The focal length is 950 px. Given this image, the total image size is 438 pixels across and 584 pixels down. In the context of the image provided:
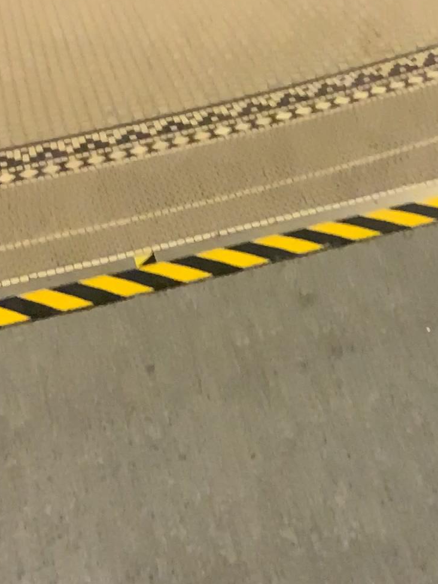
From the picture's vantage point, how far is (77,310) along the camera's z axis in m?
2.19

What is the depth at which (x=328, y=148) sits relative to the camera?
2667 millimetres

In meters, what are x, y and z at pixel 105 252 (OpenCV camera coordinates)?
(-0.28, -0.10, 2.38)

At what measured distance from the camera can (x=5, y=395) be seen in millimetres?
1993

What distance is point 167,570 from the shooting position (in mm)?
1589

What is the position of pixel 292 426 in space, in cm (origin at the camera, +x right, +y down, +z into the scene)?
(14, 26, 183)

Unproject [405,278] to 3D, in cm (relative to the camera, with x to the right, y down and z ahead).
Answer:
(42, -3, 215)

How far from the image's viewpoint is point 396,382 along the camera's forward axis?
1.89m

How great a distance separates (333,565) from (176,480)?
1.15 feet

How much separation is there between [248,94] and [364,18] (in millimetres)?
687

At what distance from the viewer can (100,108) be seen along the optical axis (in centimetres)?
302

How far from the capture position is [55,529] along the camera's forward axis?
169cm

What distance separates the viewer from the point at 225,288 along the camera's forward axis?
2204mm

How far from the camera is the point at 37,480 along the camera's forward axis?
5.88 feet
